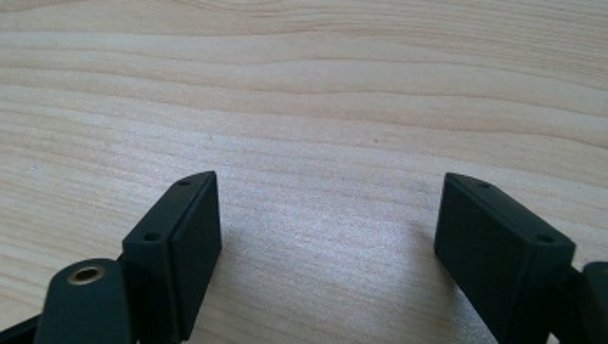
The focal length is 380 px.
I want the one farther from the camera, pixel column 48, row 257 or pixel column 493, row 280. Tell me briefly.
Probably pixel column 48, row 257.
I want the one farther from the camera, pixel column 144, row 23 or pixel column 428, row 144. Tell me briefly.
Probably pixel column 144, row 23.
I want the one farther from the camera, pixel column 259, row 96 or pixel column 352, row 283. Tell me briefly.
Probably pixel column 259, row 96.
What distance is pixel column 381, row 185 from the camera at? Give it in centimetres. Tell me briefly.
Estimated at 11.7 centimetres.
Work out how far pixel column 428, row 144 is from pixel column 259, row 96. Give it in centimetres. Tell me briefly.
My estimate is 6.0 centimetres.
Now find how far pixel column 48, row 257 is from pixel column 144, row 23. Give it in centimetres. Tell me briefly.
About 9.8 centimetres, straight-line.
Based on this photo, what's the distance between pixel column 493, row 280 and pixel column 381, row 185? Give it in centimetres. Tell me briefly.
5.0 centimetres or so.
